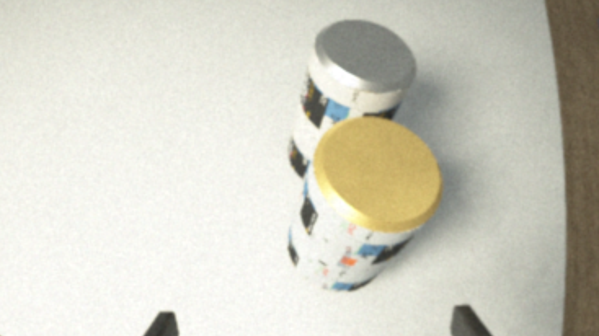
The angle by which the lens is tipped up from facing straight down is 34 deg.
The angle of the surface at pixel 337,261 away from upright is 0 deg.
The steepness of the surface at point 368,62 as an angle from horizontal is 0 deg.
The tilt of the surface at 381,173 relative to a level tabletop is 0 deg.
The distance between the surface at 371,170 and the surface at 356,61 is 0.070 m.
